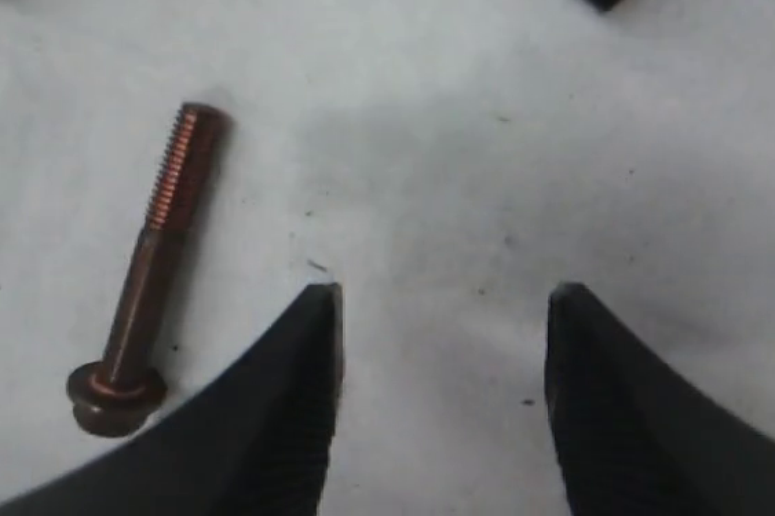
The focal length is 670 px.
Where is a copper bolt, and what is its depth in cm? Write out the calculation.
Location: (113, 392)
Opposite edges: (97, 434), (226, 121)
Size in pixels = sqrt((226 - 97)**2 + (434 - 121)**2) = 339 px
True size ~ 7.2 cm
Distance = focal length * true size / size in pixels = 670 * 7.2 / 339 = 14.2 cm
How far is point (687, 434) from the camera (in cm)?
7.5
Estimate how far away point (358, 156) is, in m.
0.15
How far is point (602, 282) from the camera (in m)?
0.15
